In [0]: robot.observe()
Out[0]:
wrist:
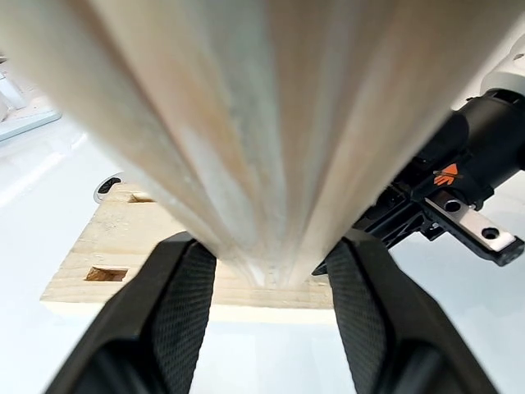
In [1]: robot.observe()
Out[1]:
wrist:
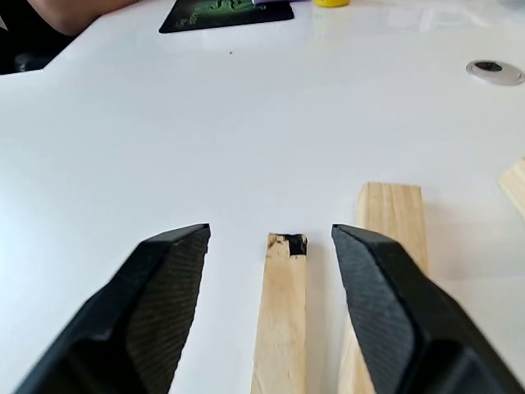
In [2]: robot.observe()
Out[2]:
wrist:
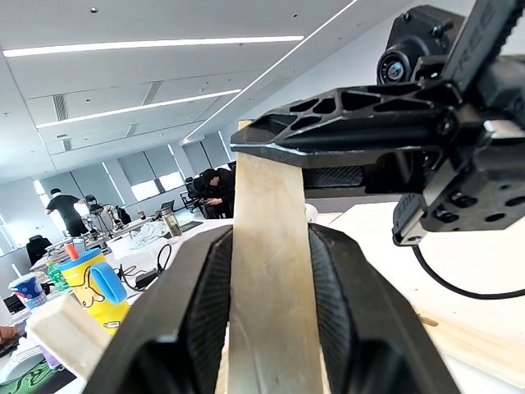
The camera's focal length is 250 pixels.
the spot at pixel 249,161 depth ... 10 centimetres
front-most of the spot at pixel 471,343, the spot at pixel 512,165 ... the spot at pixel 512,165
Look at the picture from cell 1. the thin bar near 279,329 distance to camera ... 12 centimetres
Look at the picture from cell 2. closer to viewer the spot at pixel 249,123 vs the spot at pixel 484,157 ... the spot at pixel 484,157
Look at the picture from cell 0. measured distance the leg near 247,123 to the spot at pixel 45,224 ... 35 centimetres
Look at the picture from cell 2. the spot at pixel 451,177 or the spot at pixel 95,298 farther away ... the spot at pixel 95,298
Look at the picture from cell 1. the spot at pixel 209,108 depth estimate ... 27 centimetres
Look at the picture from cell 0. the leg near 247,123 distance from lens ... 5 centimetres
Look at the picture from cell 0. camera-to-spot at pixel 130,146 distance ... 5 centimetres
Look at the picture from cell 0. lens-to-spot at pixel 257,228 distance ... 7 centimetres
